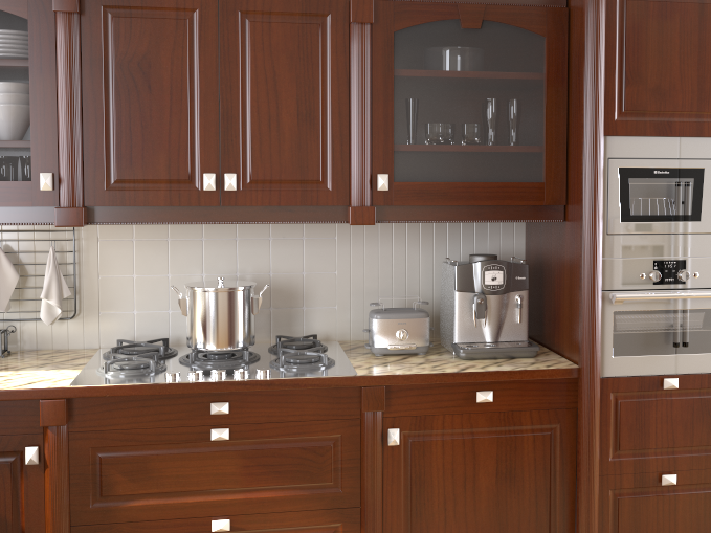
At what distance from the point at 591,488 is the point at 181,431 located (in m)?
1.25

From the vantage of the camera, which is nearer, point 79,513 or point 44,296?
point 79,513

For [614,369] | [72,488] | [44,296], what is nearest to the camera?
[72,488]

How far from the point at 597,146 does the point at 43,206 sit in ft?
5.41

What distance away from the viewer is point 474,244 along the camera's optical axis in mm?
3391

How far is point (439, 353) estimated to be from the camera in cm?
309

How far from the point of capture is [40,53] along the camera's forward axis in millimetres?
2711

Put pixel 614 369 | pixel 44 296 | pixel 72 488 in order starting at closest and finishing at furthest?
pixel 72 488
pixel 614 369
pixel 44 296

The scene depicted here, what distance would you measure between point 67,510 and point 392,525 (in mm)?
940

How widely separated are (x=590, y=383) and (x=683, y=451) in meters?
0.44

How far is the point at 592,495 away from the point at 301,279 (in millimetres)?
1238

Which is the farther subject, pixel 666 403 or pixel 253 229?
pixel 253 229

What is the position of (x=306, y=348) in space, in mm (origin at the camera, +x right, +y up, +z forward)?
(-164, -274, 3150)

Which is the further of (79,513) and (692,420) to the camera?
(692,420)

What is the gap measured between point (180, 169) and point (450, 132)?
0.83 metres

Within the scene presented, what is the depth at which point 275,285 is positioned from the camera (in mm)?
3318

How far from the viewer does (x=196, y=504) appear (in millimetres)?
2769

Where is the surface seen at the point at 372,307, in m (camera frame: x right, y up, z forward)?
(0.06, -0.15, 3.37)

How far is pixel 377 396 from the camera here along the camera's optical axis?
2.76m

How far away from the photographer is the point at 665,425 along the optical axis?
2.93 m

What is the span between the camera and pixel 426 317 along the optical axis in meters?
3.05

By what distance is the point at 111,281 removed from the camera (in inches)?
128

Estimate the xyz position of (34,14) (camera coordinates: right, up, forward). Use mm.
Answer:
(-916, 723, 2700)
